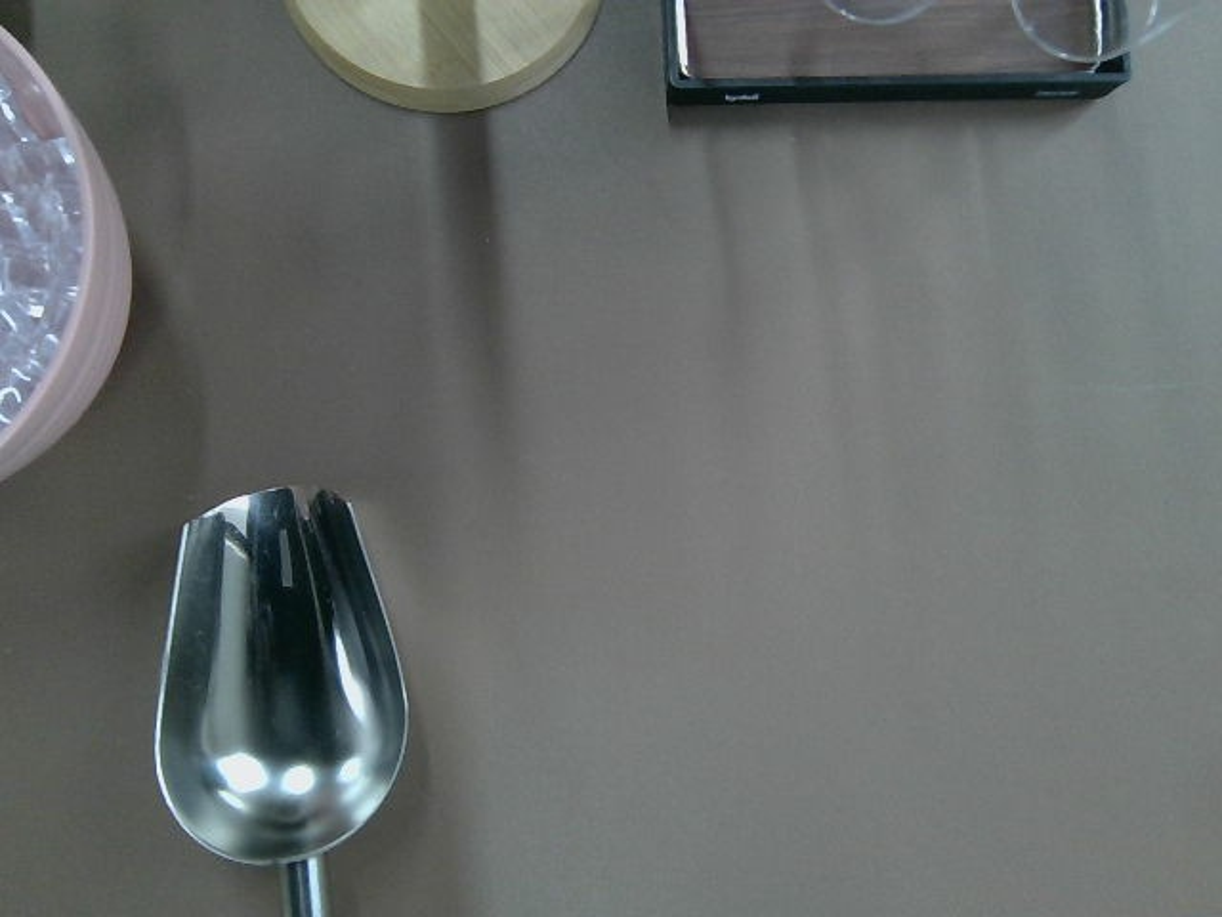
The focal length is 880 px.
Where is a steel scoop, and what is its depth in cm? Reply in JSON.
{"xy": [287, 669], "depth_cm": 35.4}
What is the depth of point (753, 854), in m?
0.385
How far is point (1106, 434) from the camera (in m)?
0.407
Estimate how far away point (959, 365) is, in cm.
40.6
